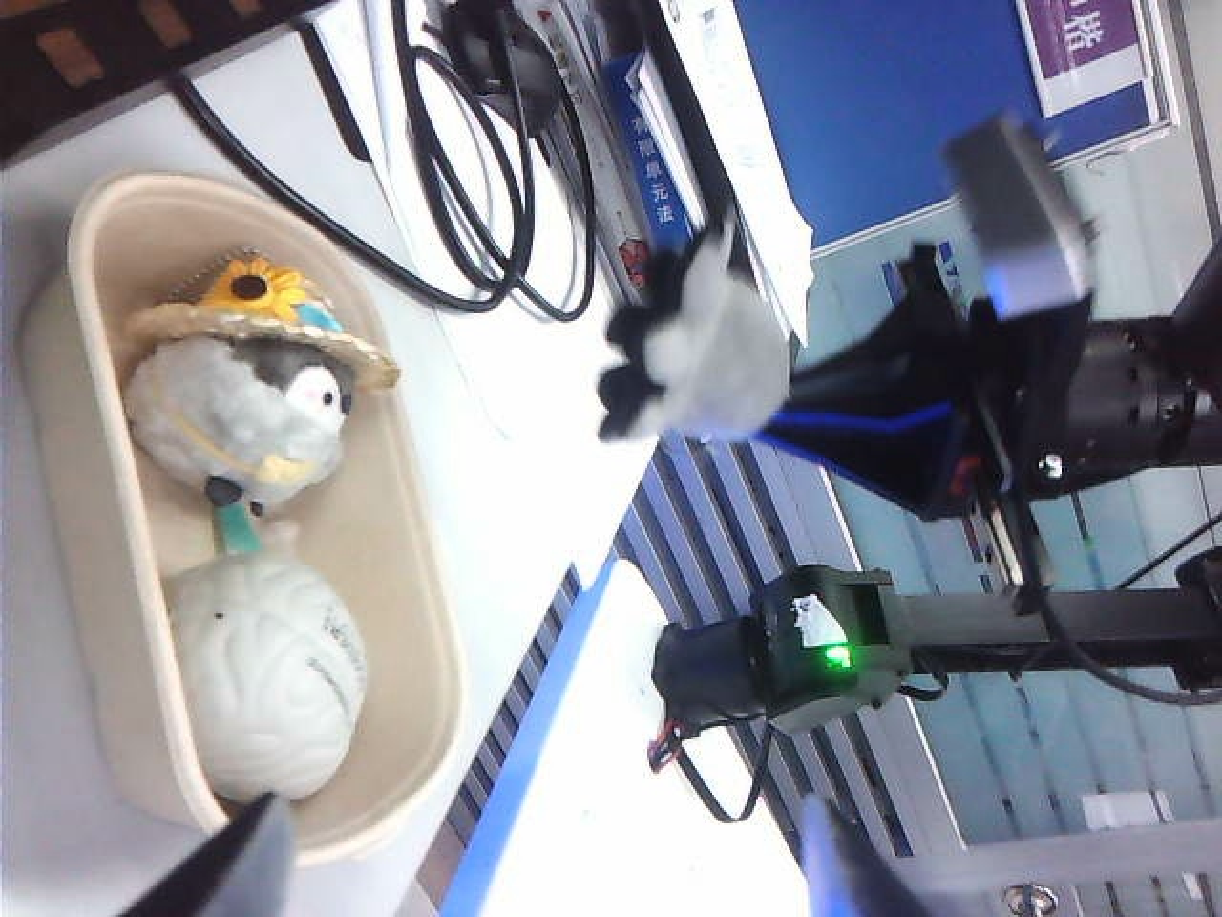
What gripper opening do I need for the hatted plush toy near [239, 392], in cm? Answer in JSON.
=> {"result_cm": 6.6}
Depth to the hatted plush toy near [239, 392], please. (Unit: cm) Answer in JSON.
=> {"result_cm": 23.1}
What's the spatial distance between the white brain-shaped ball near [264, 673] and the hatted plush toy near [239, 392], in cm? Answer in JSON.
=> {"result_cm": 7.3}
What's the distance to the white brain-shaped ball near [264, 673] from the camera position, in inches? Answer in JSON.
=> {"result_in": 8.6}
